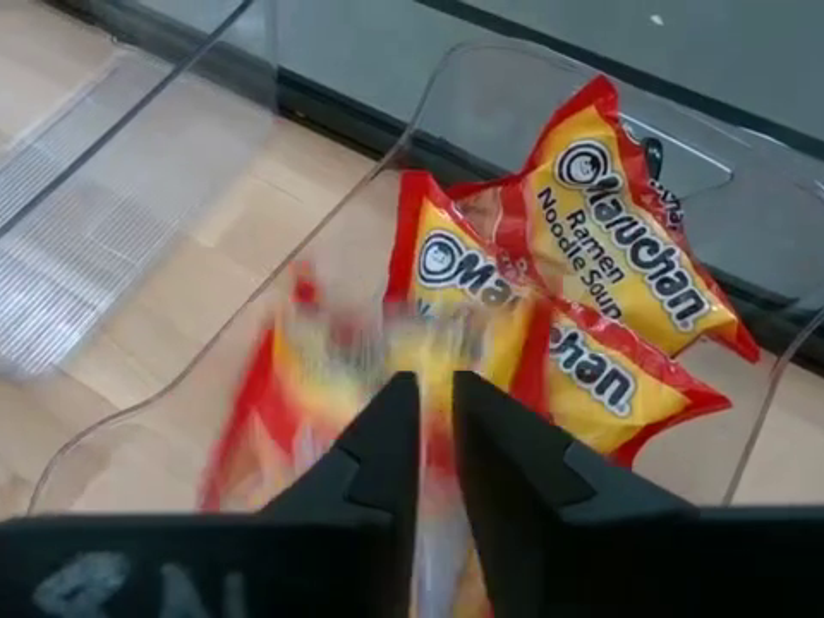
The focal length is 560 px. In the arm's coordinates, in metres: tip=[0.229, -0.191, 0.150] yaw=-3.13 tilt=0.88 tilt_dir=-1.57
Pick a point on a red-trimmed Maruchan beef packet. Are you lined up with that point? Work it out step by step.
Red-trimmed Maruchan beef packet: pixel (569, 217)
Spot straight below the gripper: (400, 530)
Offset right in the picture ≈ 0.068 m
Offset up in the picture ≈ 0.110 m
Picture right, in the arm's axes = (cos(yaw), sin(yaw)) = (cos(-3.13), sin(-3.13)) = (-1.000, -0.012)
Picture up, in the arm's axes = (-sin(yaw), cos(yaw)) = (0.012, -1.000)
Move = offset right * picture right + offset up * picture up = 0.068 * (-1.000, -0.012) + 0.110 * (0.012, -1.000) = (-0.067, -0.111) m
Target = tip + move = (0.229, -0.191) + (-0.067, -0.111) = (0.162, -0.302) m
Length of the move = sqrt((-0.067)^2 + (-0.111)^2) = 0.130 m
Lined up (within 0.02 m)? 0.130 >= 0.02, so no
